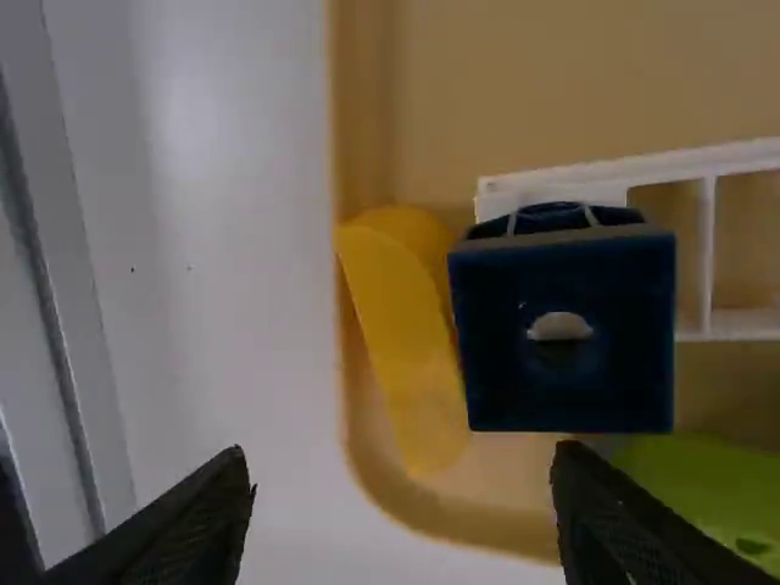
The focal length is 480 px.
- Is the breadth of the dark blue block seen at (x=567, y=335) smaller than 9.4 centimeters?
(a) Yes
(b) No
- a
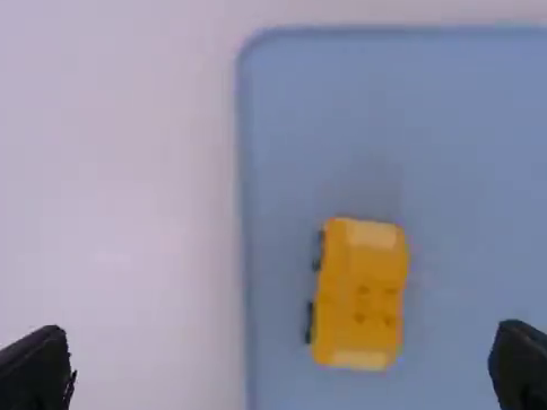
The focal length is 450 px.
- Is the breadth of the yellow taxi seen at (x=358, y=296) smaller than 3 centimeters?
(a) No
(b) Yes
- a
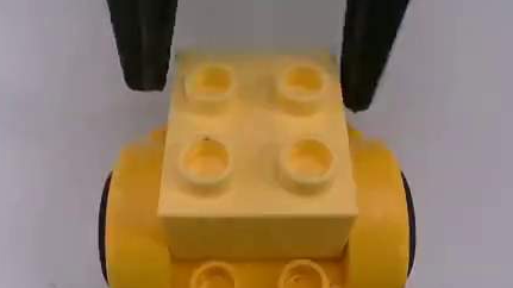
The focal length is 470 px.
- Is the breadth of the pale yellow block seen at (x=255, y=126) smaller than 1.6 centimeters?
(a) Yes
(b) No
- b
